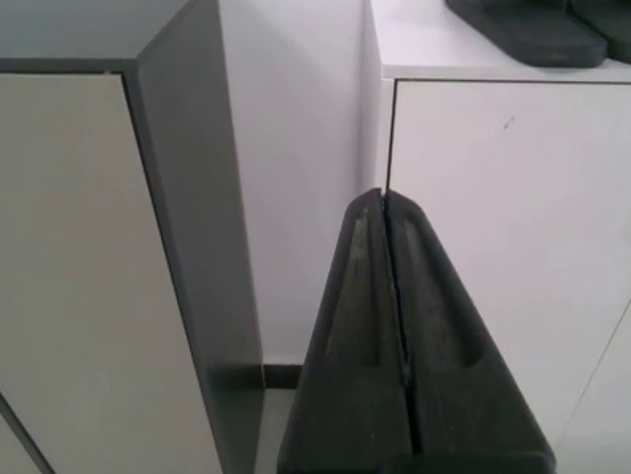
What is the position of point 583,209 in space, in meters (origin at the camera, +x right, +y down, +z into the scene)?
(0.217, -0.022, 0.414)

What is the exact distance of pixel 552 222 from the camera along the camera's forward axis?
422 millimetres

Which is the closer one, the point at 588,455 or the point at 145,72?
the point at 145,72

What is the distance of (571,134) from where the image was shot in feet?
1.23

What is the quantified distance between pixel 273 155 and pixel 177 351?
28.2cm

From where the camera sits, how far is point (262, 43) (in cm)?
59.9

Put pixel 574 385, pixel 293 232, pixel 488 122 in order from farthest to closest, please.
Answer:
pixel 293 232 → pixel 574 385 → pixel 488 122

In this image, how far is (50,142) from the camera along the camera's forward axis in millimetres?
386

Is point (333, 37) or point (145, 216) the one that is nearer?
point (145, 216)

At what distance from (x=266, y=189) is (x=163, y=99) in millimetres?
317

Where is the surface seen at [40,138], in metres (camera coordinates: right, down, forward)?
(-0.199, -0.072, 0.385)

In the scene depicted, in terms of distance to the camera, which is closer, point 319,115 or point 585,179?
point 585,179

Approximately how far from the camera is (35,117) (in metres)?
0.37

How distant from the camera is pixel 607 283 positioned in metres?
0.46

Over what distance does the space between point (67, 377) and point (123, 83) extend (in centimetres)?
34.8

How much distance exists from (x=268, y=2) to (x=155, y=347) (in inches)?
15.09

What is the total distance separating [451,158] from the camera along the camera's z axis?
1.266 feet

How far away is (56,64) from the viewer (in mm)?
352

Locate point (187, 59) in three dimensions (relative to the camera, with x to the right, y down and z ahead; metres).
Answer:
(-0.114, -0.157, 0.465)

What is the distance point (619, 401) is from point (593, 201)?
0.28m

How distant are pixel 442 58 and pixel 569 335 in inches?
12.05

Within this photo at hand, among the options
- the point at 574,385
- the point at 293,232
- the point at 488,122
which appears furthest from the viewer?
the point at 293,232

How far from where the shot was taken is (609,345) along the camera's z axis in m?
0.50
